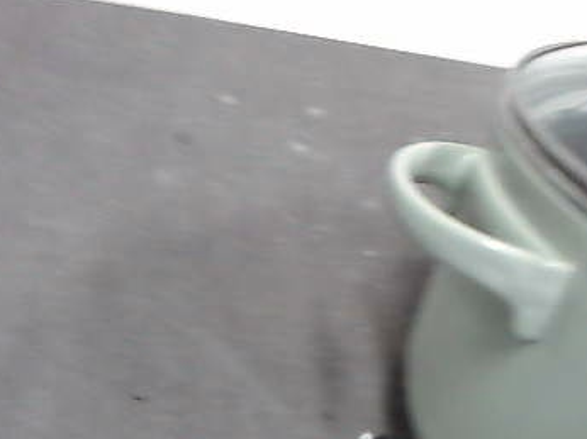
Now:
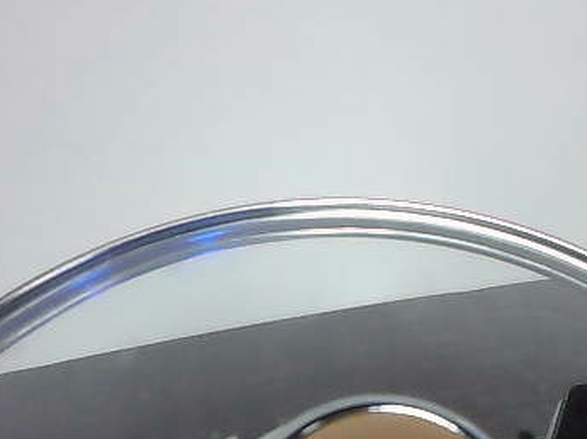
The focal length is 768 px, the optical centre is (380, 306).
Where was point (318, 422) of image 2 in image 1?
moved
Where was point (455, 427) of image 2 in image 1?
moved
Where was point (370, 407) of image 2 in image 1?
moved
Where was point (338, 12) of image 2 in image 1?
out of view
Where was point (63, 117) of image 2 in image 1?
out of view
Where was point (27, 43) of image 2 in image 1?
out of view
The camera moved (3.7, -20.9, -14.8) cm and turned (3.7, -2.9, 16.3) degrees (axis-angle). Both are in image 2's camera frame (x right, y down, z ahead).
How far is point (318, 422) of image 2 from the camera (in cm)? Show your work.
In image 1: it moved, so can't triangulate
Estimated depth ≈ 10.8 cm
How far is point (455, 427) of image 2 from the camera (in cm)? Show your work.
In image 1: it moved, so can't triangulate
Estimated depth ≈ 10.8 cm
